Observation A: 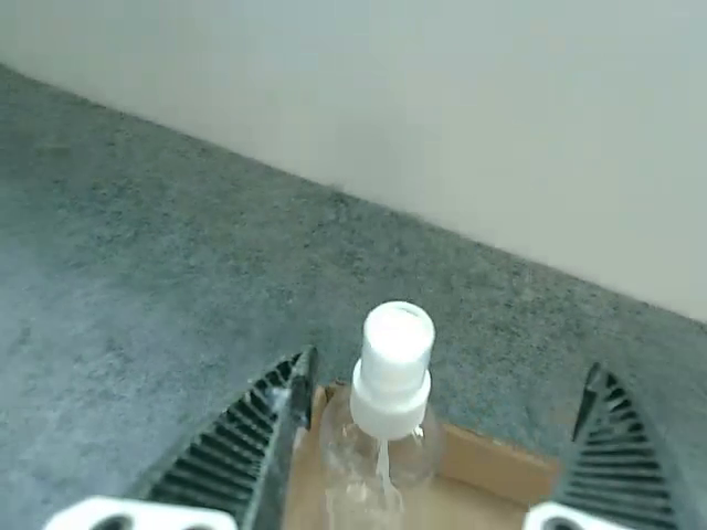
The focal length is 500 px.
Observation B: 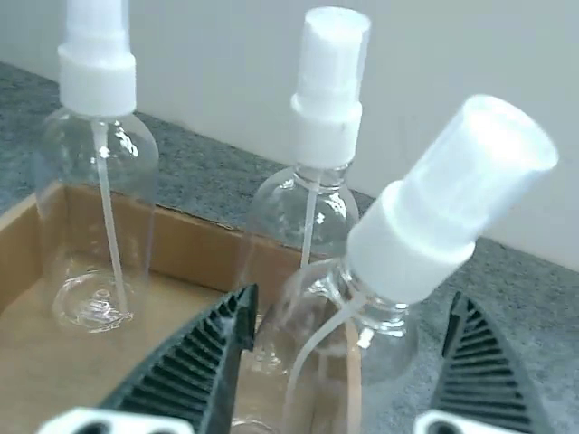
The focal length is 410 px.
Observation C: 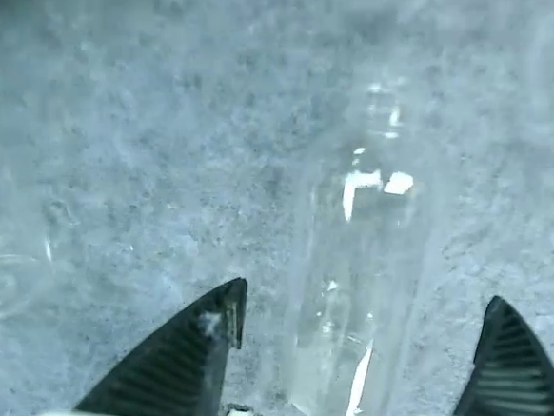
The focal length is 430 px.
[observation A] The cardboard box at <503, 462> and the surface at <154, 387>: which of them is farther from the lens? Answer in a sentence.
From the camera's viewpoint, the farther of the cardboard box at <503, 462> and the surface at <154, 387> is the surface at <154, 387>.
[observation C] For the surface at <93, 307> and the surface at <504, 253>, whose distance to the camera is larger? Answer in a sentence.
When the surface at <93, 307> and the surface at <504, 253> are compared by camera distance, the farther is the surface at <93, 307>.
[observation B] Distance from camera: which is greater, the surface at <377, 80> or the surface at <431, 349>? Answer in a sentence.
When the surface at <377, 80> and the surface at <431, 349> are compared by camera distance, the farther is the surface at <377, 80>.
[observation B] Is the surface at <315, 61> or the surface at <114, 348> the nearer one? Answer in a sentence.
Comparing the surface at <315, 61> and the surface at <114, 348>, the smaller distance from the camera belongs to the surface at <315, 61>.
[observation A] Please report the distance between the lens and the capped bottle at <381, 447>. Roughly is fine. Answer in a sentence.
The estimated depth of the capped bottle at <381, 447> from the camera is 6 inches.
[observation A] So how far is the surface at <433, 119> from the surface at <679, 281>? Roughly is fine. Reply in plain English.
Straight-line distance, the surface at <433, 119> to the surface at <679, 281>: 7 inches.
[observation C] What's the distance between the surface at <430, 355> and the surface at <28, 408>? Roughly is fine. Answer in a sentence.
The Euclidean distance from the surface at <430, 355> to the surface at <28, 408> measures 8 inches.
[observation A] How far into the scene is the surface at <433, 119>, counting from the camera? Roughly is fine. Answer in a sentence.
In camera coordinates, the surface at <433, 119> has a depth of 13 inches.
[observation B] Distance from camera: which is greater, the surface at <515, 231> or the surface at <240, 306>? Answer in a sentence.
When the surface at <515, 231> and the surface at <240, 306> are compared by camera distance, the farther is the surface at <515, 231>.
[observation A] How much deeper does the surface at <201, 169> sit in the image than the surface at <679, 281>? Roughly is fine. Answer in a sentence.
The front-to-back separation from the surface at <679, 281> back to the surface at <201, 169> is 3 inches.
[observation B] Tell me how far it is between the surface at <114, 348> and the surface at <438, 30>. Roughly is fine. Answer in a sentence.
The surface at <114, 348> and the surface at <438, 30> are 11 inches apart.
